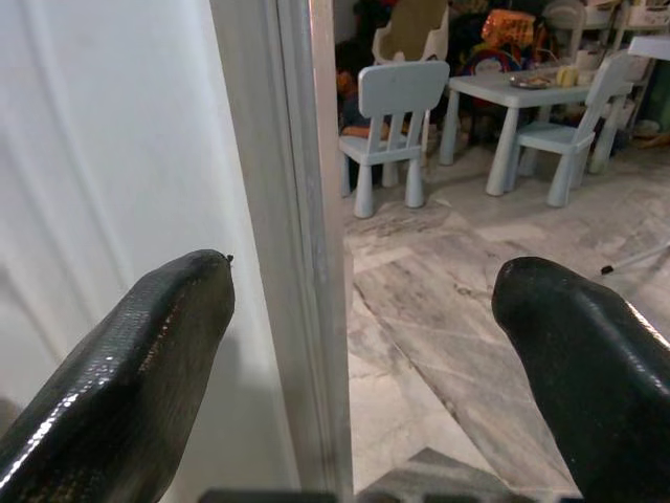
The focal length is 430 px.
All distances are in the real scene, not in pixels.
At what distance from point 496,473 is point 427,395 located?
22.9 centimetres

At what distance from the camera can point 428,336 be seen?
1248mm

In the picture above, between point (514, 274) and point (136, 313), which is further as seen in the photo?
point (514, 274)

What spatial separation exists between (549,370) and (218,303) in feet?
0.215

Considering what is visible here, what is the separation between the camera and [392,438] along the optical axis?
38.86 inches

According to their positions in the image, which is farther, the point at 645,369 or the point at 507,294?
the point at 507,294

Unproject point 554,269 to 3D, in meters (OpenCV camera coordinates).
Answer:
(0.045, 0.004, 0.087)

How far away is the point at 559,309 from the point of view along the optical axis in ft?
0.256

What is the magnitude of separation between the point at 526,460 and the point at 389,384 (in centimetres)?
35.0

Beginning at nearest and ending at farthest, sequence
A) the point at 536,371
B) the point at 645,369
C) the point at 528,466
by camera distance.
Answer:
the point at 645,369 < the point at 536,371 < the point at 528,466

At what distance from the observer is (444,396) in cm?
107.7

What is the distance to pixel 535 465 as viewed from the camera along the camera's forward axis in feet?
3.066

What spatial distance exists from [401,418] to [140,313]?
3.466ft

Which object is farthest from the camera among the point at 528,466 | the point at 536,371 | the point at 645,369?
the point at 528,466

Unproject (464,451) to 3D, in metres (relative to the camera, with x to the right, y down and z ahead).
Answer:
(0.288, 0.451, 0.960)

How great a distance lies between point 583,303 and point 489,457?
1.030 metres

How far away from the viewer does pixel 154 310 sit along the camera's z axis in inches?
2.68

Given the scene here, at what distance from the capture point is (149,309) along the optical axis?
6.8 cm

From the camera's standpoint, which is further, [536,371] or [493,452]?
[493,452]

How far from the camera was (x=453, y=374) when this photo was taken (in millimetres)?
1133

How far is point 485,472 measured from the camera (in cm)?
92.4

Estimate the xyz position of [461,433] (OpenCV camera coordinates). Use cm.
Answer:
(29.1, 42.5, 99.5)
